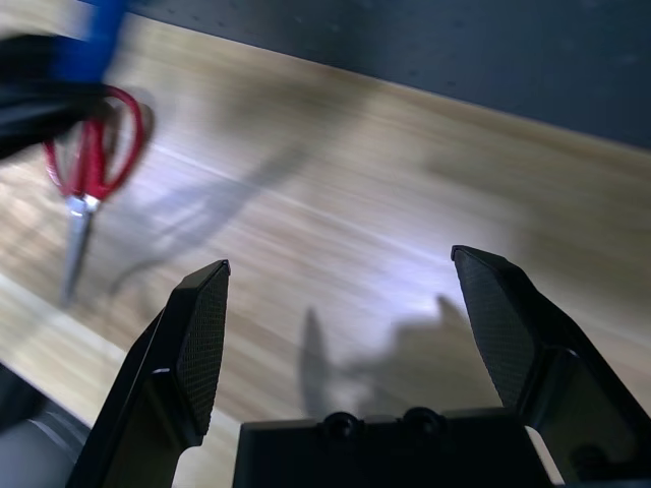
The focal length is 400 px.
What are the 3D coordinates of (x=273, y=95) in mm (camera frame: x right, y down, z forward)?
(-33, -106, 284)

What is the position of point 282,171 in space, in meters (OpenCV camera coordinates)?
(-0.025, -0.049, 0.270)

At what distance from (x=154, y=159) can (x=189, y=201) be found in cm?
4.7

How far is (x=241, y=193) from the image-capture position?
0.27 metres

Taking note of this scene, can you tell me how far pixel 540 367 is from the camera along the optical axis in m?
0.08

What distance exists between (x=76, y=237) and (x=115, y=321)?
0.07 metres

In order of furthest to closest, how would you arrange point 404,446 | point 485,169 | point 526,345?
point 485,169 > point 526,345 > point 404,446

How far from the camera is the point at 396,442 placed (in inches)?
2.42

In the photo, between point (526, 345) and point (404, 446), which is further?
point (526, 345)

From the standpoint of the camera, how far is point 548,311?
8.7 centimetres

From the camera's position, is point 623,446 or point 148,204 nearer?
point 623,446

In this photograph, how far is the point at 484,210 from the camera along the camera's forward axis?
0.24m

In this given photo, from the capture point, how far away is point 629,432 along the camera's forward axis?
0.06m

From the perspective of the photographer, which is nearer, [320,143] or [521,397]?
[521,397]

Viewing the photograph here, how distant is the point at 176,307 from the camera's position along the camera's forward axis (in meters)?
0.10

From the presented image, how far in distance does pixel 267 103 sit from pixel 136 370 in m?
0.24

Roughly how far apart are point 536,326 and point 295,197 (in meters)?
0.20

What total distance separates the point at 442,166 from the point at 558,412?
0.19 m

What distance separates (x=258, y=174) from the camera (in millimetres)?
273

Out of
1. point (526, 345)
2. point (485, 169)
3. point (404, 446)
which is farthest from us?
point (485, 169)

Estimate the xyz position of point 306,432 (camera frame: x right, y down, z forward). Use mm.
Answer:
(-2, 30, 64)

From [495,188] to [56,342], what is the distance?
31.2cm

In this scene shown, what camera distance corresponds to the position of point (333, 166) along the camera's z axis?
10.38 inches
